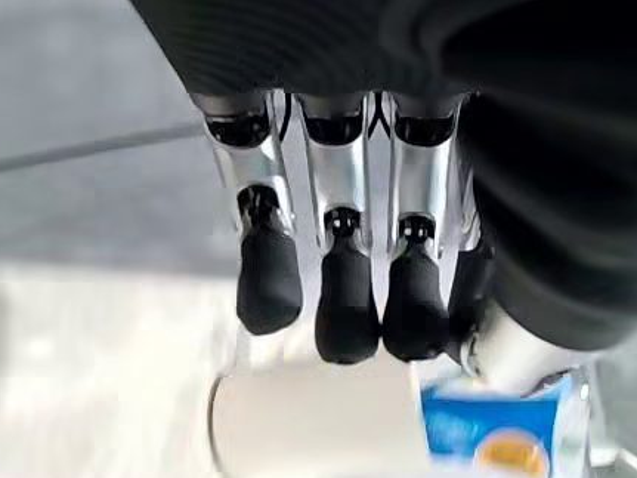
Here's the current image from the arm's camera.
Estimate, in the real 3D scene, the distance from pixel column 260, row 163 to pixel column 636, row 315. Answer in inches. -> 3.9 inches
Estimate, in the real 3D scene, the distance from pixel column 172, row 410 to pixel column 408, row 166. Answer in inches. -> 8.8 inches
Please tell me the depth of pixel column 260, row 163 as seen from the camera. Answer in inches. -> 5.3 inches
Which of pixel column 101, row 432 and pixel column 497, row 355 is at the front, depth-wise? -> Pixel column 497, row 355
Pixel column 43, row 373 and pixel column 172, row 410: how much farther off is the second one (inches)? -> 3.3 inches
What distance separates pixel column 636, row 315 from the camera (inches)? -> 2.7 inches
Between pixel column 43, row 373 and pixel column 101, row 432, how far is it (inches)? -> 1.6 inches
Work out how far pixel column 408, row 166 is from the camera's viewpoint. Answer in inches. -> 5.0 inches
